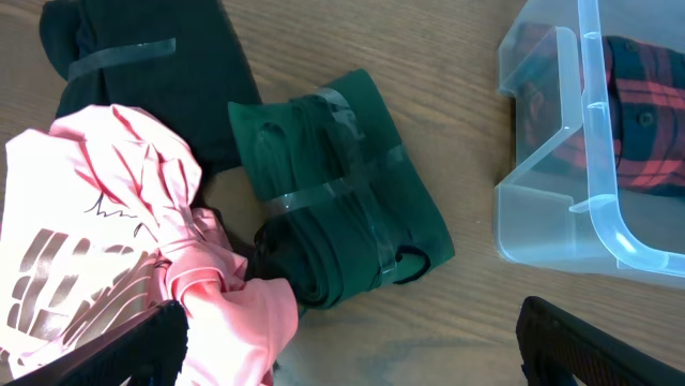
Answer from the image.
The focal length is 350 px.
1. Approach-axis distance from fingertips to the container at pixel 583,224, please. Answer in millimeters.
94 millimeters
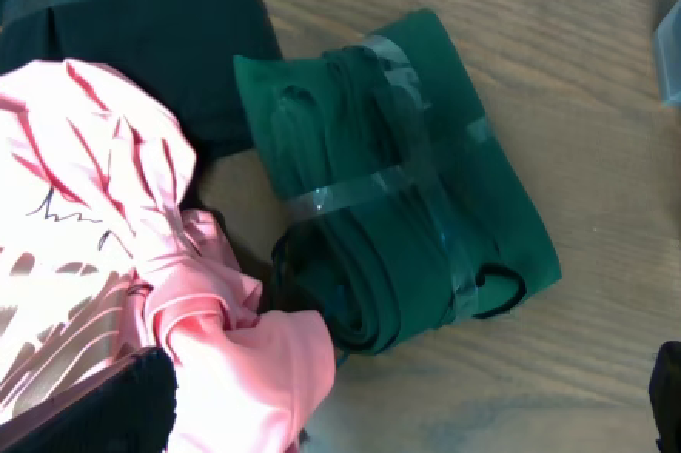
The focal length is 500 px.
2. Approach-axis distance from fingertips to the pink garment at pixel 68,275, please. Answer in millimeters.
112 millimeters
